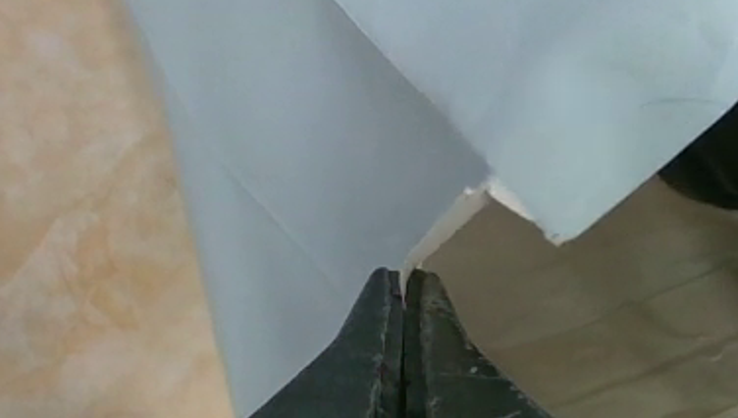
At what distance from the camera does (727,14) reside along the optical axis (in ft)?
0.422

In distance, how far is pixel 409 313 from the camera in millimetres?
125

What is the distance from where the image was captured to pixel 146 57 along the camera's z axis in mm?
353

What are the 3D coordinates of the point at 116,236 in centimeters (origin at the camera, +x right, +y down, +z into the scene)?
(-9.9, 1.1, 34.0)

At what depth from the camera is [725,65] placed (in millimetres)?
126

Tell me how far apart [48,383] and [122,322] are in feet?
0.113

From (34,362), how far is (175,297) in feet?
0.185

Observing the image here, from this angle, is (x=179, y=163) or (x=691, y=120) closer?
(x=691, y=120)

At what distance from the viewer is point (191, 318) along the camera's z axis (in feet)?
1.125

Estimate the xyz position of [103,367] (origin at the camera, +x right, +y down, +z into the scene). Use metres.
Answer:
(-0.102, 0.061, 0.332)

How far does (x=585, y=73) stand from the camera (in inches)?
5.13

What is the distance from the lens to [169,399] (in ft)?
1.104

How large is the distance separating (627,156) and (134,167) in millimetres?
259

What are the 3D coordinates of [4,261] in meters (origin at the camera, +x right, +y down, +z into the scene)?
(-0.138, 0.020, 0.328)

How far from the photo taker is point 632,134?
0.406ft

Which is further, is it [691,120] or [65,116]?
[65,116]

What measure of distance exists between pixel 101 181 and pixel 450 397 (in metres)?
0.276

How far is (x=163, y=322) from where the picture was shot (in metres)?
0.340
